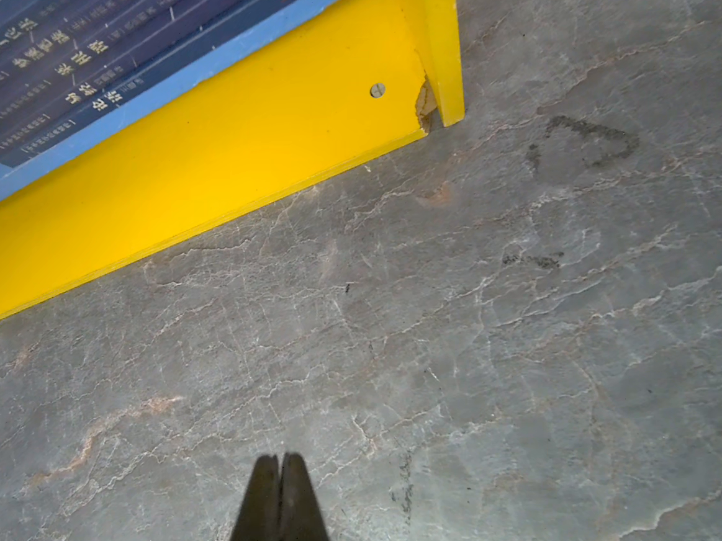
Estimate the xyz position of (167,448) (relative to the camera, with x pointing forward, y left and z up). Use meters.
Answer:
(0.288, 0.139, -0.120)

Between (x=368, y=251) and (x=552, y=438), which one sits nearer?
(x=552, y=438)

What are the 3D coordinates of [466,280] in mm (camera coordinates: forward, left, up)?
(257, -57, -4)

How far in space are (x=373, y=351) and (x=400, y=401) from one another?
0.098 feet

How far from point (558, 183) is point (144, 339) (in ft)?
0.967

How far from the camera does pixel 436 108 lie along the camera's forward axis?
0.274 m

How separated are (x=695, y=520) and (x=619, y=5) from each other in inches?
9.52

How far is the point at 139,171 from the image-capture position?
31.8cm

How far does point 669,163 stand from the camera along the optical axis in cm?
24.2

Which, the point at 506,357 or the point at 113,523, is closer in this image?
the point at 506,357

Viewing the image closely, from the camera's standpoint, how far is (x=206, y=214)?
296 mm

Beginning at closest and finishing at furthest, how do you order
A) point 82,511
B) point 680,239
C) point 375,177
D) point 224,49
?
point 224,49 < point 680,239 < point 375,177 < point 82,511

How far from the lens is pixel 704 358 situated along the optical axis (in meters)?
0.229

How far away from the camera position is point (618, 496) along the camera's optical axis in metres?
0.229

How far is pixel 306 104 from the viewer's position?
285 mm

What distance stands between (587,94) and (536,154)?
39 mm

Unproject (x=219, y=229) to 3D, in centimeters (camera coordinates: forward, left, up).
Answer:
(30.3, 10.8, 2.9)

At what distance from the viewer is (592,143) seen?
251 millimetres

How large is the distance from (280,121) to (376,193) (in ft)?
0.280

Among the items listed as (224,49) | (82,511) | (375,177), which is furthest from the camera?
(82,511)

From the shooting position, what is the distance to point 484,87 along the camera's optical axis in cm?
26.9

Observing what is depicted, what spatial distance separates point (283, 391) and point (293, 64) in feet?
0.705

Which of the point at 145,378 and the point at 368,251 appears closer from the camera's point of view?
the point at 368,251
